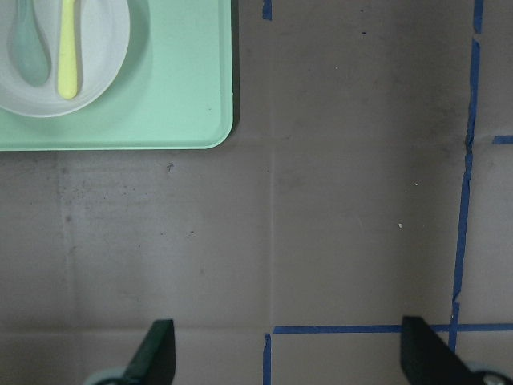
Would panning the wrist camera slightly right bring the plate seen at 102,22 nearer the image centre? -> no
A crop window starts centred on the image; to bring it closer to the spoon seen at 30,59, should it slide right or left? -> left
